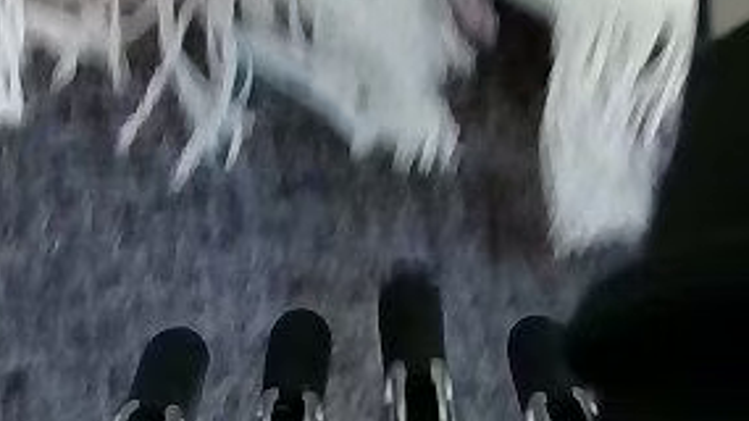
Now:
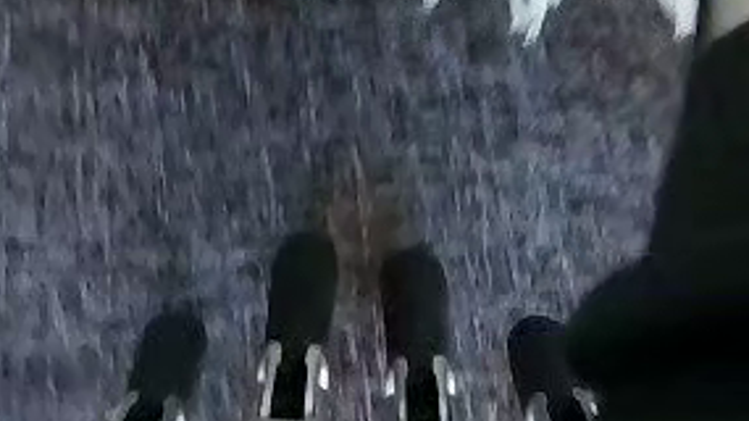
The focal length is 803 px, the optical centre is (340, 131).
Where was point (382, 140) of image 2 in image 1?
[111, 246]
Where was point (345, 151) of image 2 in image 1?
[75, 261]
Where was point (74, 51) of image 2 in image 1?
out of view
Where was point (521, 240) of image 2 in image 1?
[245, 327]
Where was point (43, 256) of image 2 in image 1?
out of view
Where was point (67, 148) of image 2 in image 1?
out of view
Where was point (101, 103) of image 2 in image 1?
out of view
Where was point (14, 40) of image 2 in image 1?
out of view
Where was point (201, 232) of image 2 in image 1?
out of view
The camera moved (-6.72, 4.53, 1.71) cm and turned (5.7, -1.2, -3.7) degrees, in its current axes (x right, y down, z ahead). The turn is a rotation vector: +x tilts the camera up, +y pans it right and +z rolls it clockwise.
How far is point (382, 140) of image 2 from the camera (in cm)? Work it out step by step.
In image 1: (111, 246)
Lens distortion: small
Corrected for the turn = (111, 246) rotated by (-5.7, 1.2, 3.7) degrees = (115, 313)
Parallax in x = 115 − 382 = -267 px
Pixels from centre = 115 − 340 = -225 px
Depth = (focal length × move right − pixels from centre × move ahead) / parallax = (803 × (-6.72) − (-225) × 1.71) / (-267) = (-5396.16 − (-384.75)) / (-267) = -5011.41 / (-267) = 18.8 cm
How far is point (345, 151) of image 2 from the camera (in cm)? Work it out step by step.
In image 1: (75, 261)
Lens distortion: small
Corrected for the turn = (75, 261) rotated by (-5.7, 1.2, 3.7) degrees = (78, 326)
Parallax in x = 78 − 345 = -267 px
Pixels from centre = 78 − 340 = -262 px
Depth = (focal length × move right − pixels from centre × move ahead) / parallax = (803 × (-6.72) − (-262) × 1.71) / (-267) = (-5396.16 − (-448.02)) / (-267) = -4948.14 / (-267) = 18.5 cm
